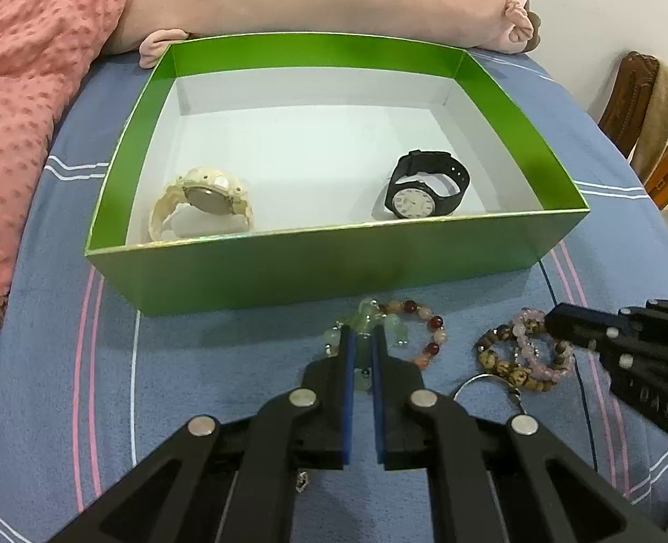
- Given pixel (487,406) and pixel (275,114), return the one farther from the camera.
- Farther: pixel (275,114)
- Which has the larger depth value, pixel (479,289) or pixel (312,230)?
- pixel (479,289)
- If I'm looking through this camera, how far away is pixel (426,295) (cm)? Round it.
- I'd say 20 centimetres.
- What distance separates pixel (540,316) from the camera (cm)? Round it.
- Around 19 centimetres.
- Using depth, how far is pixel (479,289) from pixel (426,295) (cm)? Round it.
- Estimated: 4 centimetres.
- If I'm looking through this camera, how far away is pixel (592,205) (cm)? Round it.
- 27 centimetres or so.
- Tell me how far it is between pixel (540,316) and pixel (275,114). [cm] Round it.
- 27 centimetres or so.
